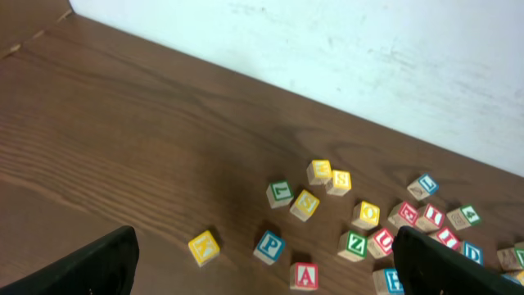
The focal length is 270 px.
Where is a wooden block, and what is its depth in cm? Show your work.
Pixel: (303, 270)
Endpoints: (290, 276), (318, 276)
Span in the image = 318 - 290 = 28 px
True span: about 3.6 cm
Depth = focal length * true span / span in the image = 270 * 3.6 / 28 = 34.7 cm
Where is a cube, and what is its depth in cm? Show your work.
Pixel: (272, 244)
Endpoints: (262, 259), (277, 237)
Span in the image = sqrt((277 - 262)^2 + (259 - 237)^2) = 27 px
True span: about 3.5 cm
Depth = focal length * true span / span in the image = 270 * 3.5 / 27 = 35.0 cm
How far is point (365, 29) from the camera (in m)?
0.410
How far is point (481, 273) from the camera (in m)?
0.062
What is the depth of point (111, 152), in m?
0.414
